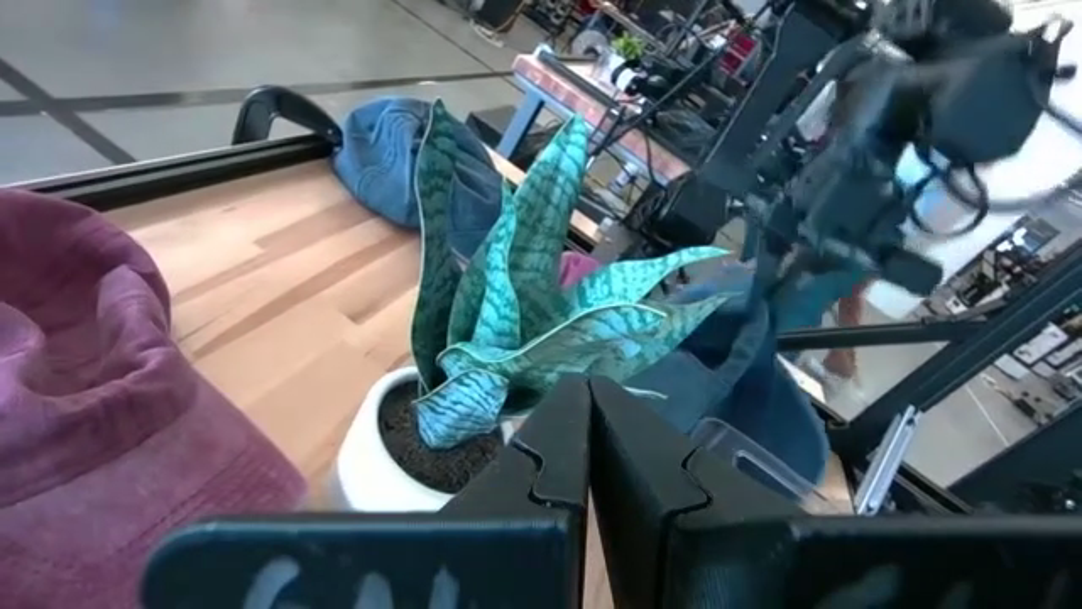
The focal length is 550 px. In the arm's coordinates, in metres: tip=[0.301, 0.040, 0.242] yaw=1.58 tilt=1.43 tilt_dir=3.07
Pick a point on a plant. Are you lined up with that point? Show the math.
Plant: at (509, 330)
Spot straight below the gripper: below the image
Gap right in the image ≈ 0.008 m
Gap up in the image ≈ 0.130 m
Image right, in the arm's axes = (cos(yaw), sin(yaw)) = (cos(1.58), sin(1.58)) = (-0.009, 1.000)
Image up, in the arm's axes = (-sin(yaw), cos(yaw)) = (-1.000, -0.009)
Move = gap right × image right + gap up × image up = 0.008 × (-0.009, 1.000) + 0.130 × (-1.000, -0.009) = (-0.130, 0.007) m
New position = tip + move = (0.301, 0.040) + (-0.130, 0.007) = (0.171, 0.047) m
Distance to move = √((-0.130)² + 0.007²) = 0.130 m
Lined up (within 0.02 m)? 0.130 ≥ 0.02, so no
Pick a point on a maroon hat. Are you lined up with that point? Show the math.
Maroon hat: at (132, 455)
Spot straight below the gripper: below the image
Gap right in the image ≈ -0.113 m
Gap up in the image ≈ 0.091 m
Image right, in the arm's axes = (cos(yaw), sin(yaw)) = (cos(1.58), sin(1.58)) = (-0.009, 1.000)
Image up, in the arm's axes = (-sin(yaw), cos(yaw)) = (-1.000, -0.009)
Move = gap right × image right + gap up × image up = -0.113 × (-0.009, 1.000) + 0.091 × (-1.000, -0.009) = (-0.090, -0.114) m
New position = tip + move = (0.301, 0.040) + (-0.090, -0.114) = (0.211, -0.074) m
Distance to move = √((-0.090)² + (-0.114)²) = 0.145 m
Lined up (within 0.02 m)? 0.145 ≥ 0.02, so no
